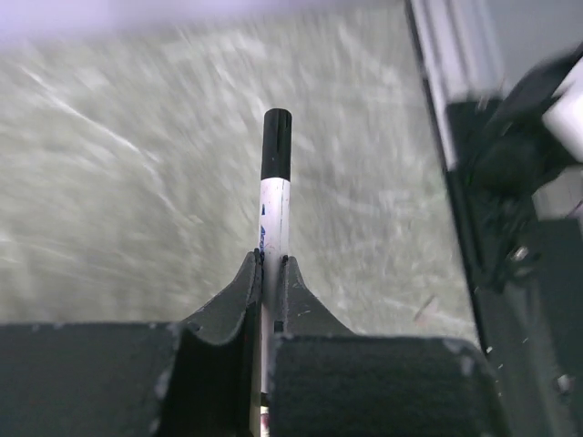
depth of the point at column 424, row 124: 41.1 cm.
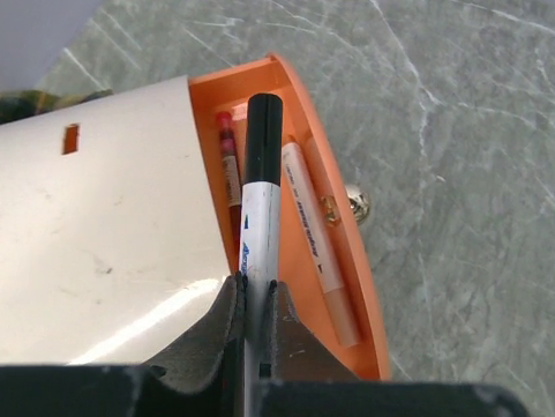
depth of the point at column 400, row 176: 46.1 cm.
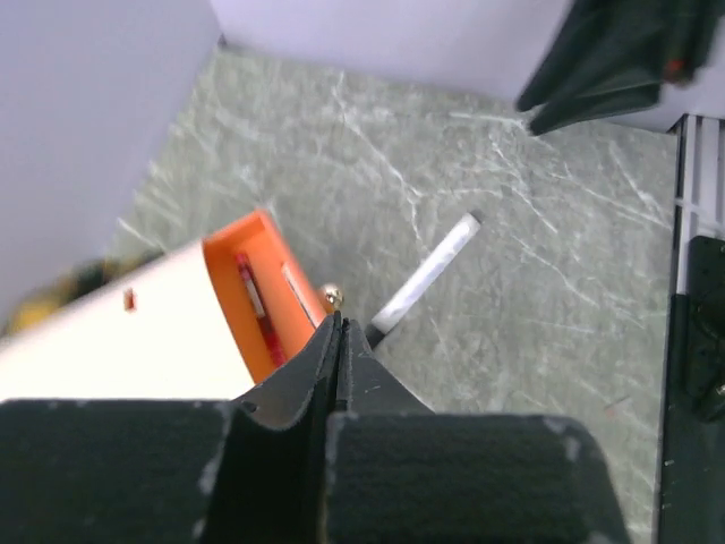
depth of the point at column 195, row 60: 67.3 cm.
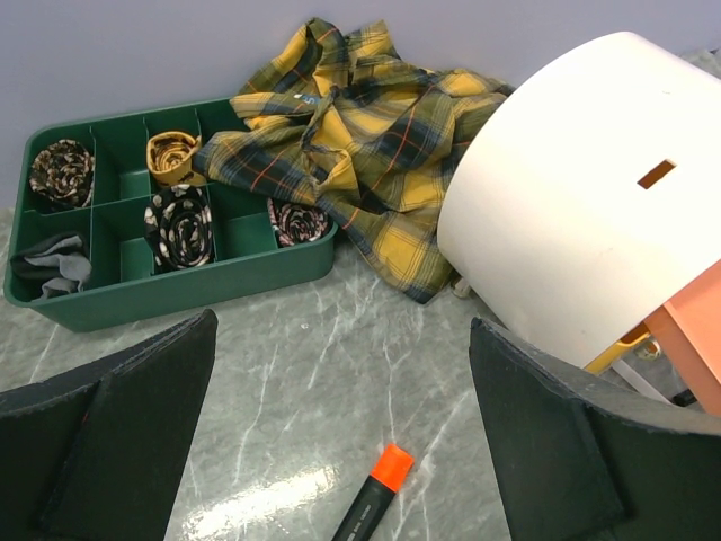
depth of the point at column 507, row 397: 11.1 cm.
